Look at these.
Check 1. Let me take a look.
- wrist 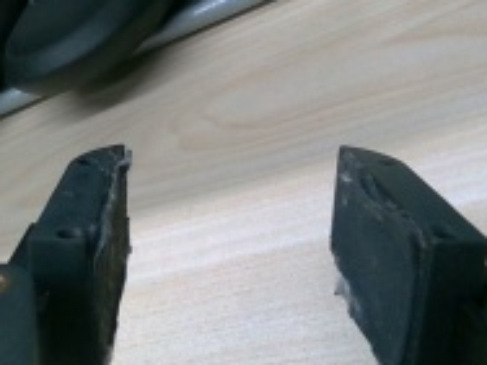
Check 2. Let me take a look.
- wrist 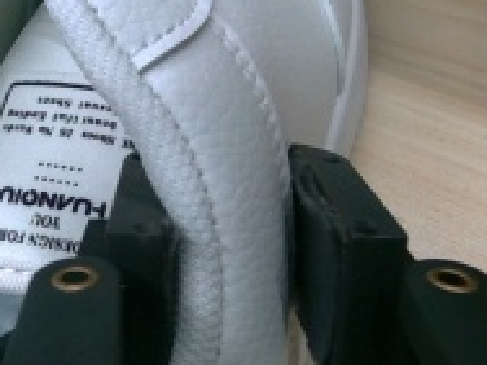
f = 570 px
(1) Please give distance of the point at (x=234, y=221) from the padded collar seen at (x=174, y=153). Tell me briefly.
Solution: About 1.3 cm.
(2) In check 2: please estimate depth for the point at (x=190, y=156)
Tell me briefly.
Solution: The depth is 8.1 cm.
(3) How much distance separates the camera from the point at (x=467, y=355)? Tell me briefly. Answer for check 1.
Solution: Close to 7.4 cm.
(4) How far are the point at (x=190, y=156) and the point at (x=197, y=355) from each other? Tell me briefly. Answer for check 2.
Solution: I get 2.8 cm.
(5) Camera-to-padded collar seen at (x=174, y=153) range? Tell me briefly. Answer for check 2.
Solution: About 8.1 cm from the camera.
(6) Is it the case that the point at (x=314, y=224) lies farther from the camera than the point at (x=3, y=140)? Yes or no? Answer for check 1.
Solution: no
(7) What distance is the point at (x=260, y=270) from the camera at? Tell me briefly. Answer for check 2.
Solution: It's roughly 8.4 cm from the lens.
